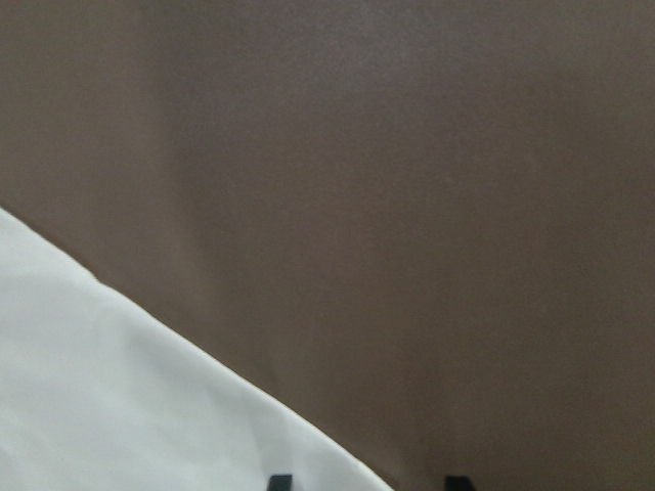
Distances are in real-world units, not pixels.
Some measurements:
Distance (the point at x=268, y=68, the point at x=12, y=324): 12.7 cm.
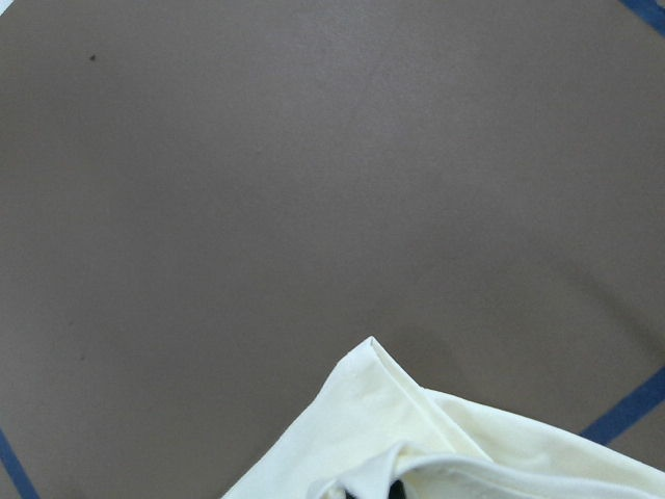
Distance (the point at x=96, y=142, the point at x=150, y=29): 7.4 cm.
